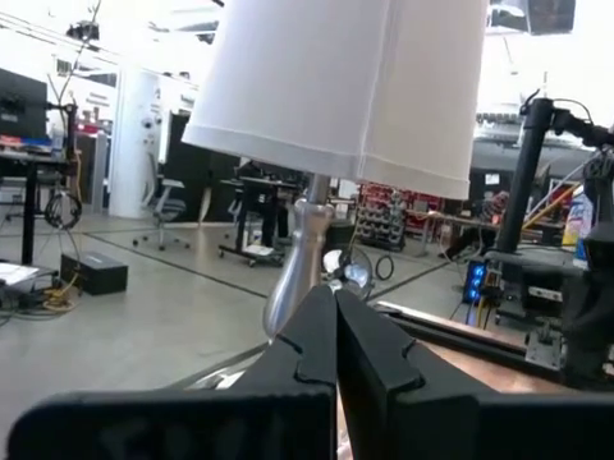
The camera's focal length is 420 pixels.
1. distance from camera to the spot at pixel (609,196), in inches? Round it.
It's roughly 25 in from the lens.
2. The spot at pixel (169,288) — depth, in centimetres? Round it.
Somewhere near 279 cm.
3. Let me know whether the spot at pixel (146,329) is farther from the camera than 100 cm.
Yep.
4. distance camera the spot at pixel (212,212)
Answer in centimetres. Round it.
It's roughly 468 cm from the lens.
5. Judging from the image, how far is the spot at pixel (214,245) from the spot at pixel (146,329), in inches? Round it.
Approximately 72 in.
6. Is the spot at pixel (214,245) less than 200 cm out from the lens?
Nope.
